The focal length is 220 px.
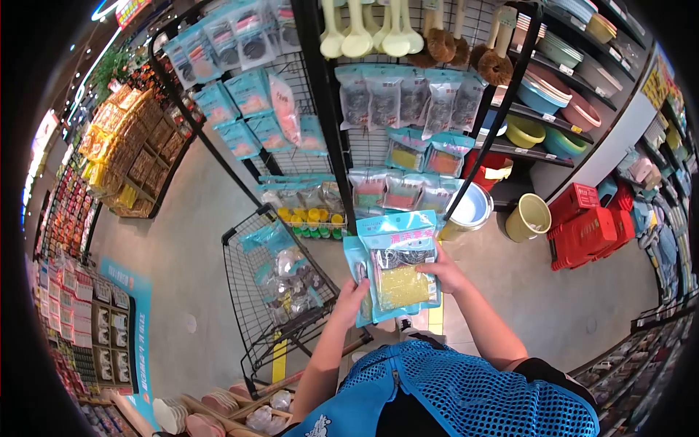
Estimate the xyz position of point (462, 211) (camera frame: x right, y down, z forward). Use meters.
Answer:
(0.635, -0.073, 1.390)

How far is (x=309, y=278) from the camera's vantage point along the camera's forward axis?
1.05 meters

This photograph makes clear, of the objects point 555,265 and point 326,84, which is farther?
point 555,265

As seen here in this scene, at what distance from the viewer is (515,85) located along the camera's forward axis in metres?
0.39

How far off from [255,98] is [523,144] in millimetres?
1390

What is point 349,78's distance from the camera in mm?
508

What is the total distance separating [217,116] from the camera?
0.58m

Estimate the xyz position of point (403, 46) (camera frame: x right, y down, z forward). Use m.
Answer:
(0.076, -0.364, 0.352)

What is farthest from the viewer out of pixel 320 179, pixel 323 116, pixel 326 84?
pixel 320 179

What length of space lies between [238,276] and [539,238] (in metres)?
2.20

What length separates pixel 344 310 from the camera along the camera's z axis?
1.412 feet

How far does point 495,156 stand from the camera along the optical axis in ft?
4.42

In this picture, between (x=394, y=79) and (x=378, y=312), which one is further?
(x=394, y=79)

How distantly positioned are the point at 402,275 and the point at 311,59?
19.83 inches

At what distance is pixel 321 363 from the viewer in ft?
1.23

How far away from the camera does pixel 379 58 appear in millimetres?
501

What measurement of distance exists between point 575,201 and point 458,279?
1682mm

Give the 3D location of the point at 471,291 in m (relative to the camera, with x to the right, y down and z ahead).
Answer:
(0.210, 0.138, 0.397)

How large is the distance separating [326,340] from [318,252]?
4.073ft

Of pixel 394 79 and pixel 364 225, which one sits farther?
pixel 394 79

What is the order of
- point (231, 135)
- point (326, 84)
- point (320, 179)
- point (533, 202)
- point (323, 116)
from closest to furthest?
point (326, 84) < point (323, 116) < point (231, 135) < point (320, 179) < point (533, 202)

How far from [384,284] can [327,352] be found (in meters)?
0.18

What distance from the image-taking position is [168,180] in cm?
217.0
